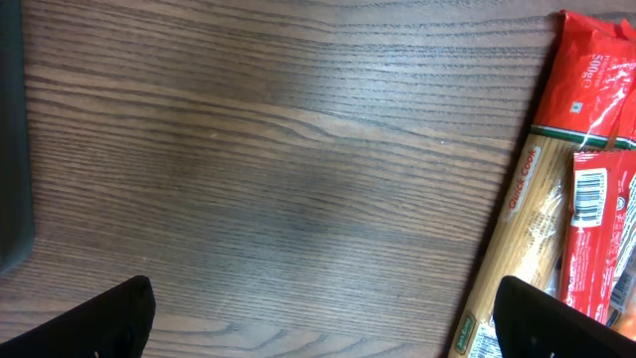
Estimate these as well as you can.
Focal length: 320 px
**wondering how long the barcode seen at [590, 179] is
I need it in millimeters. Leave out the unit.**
33

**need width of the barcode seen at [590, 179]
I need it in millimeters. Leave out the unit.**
17

